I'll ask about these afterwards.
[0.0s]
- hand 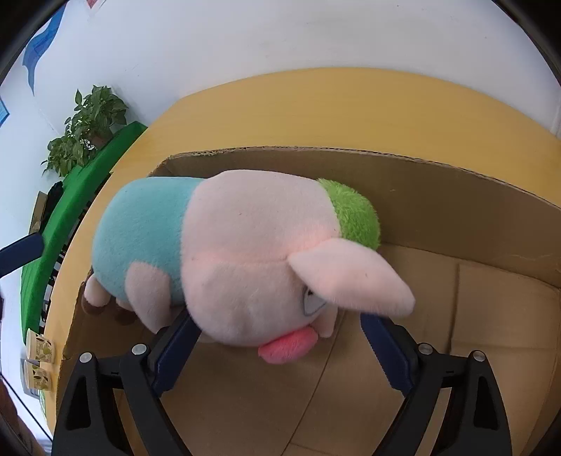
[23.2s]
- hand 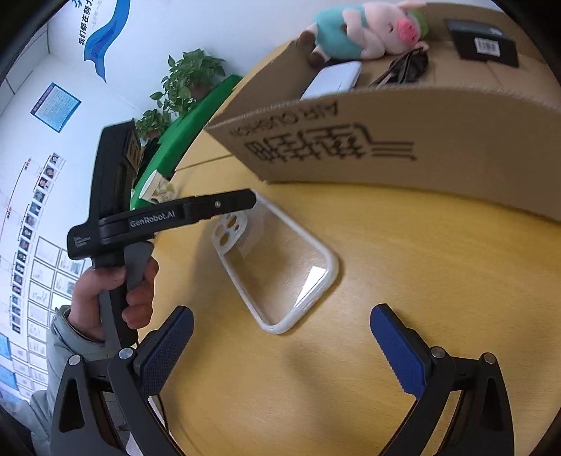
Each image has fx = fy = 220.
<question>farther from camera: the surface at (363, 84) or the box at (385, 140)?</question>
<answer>Probably the surface at (363, 84).</answer>
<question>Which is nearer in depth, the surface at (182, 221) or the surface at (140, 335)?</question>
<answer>Looks like the surface at (182, 221).</answer>
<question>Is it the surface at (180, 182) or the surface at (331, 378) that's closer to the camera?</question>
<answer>The surface at (331, 378), by the look of it.</answer>
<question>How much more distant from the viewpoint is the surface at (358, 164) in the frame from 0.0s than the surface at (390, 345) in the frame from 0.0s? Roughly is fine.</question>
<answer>I'd say 0.03 meters.</answer>
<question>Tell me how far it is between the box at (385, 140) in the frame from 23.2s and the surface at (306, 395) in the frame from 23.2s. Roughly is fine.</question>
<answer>0.16 meters or so.</answer>
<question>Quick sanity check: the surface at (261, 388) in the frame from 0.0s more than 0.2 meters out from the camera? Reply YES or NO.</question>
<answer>NO</answer>
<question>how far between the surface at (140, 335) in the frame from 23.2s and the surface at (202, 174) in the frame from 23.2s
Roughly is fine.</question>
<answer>Looks like 0.31 meters.</answer>
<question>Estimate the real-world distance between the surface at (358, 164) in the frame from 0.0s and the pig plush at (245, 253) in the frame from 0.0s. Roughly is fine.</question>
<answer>Roughly 0.07 meters.</answer>
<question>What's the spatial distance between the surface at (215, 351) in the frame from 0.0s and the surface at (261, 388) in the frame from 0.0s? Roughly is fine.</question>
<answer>I'd say 0.04 meters.</answer>
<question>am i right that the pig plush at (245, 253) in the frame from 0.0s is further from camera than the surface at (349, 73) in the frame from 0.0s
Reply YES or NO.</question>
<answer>NO</answer>
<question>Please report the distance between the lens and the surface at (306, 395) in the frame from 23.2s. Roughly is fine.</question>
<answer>Roughly 0.12 meters.</answer>
